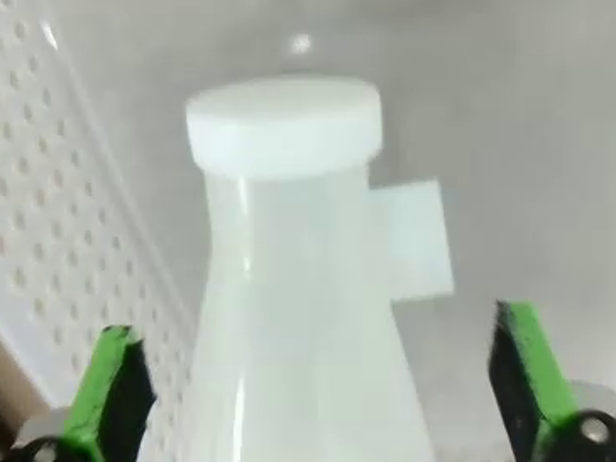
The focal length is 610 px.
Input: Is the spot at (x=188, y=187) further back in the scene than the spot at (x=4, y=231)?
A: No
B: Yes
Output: B
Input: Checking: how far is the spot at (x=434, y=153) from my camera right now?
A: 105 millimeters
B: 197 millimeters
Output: B
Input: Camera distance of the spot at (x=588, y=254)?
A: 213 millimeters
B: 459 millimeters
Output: A
